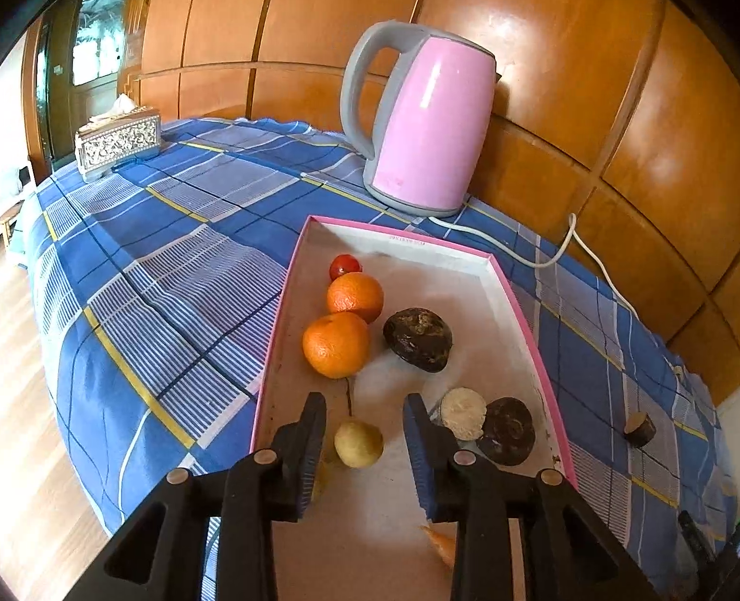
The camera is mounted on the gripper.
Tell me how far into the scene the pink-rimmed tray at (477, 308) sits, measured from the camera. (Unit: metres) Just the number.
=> 0.264
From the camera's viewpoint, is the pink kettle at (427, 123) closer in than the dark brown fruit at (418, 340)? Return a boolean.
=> False
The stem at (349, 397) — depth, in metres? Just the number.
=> 0.173
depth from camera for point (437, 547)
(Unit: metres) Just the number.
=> 0.111
